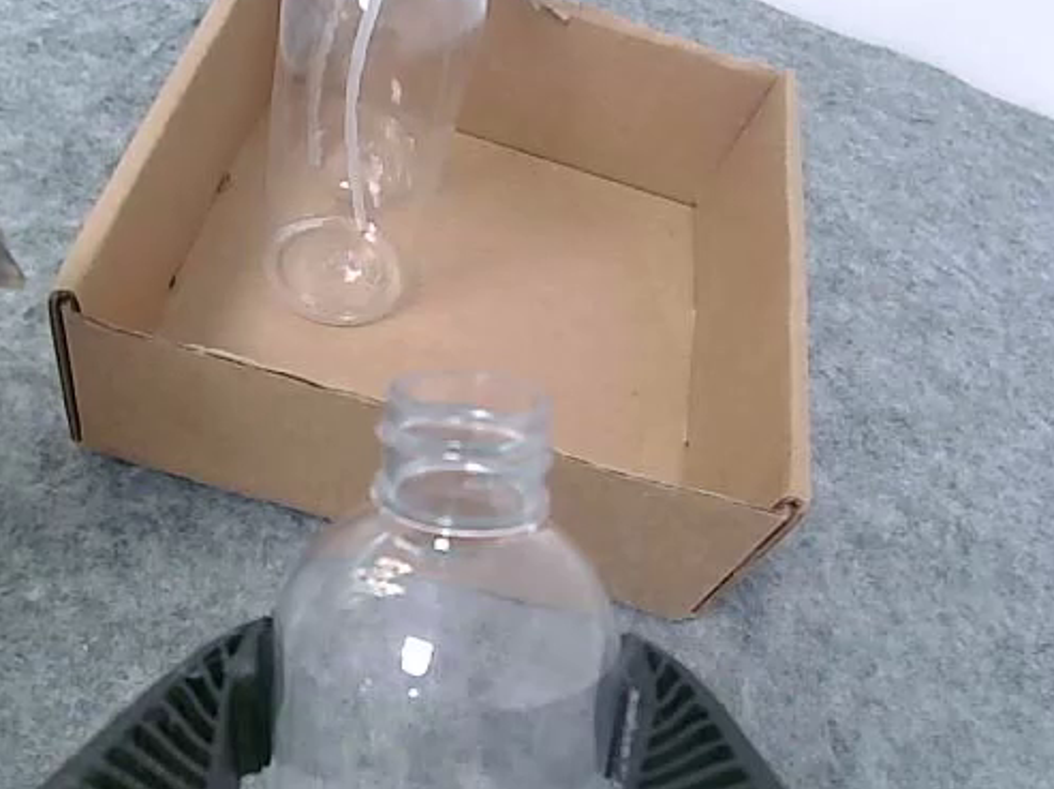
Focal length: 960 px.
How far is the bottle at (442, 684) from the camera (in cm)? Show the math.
True size ≈ 4.3 cm
Endpoints: (279, 680), (610, 690)
Apparent size = √((610 - 279)² + (690 - 680)²) = 331 px
Depth = focal length · true size / apparent size = 960 · 4.3 / 331 = 12.5 cm
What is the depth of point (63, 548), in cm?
21.6
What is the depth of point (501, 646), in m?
0.120
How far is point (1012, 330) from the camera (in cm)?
32.5
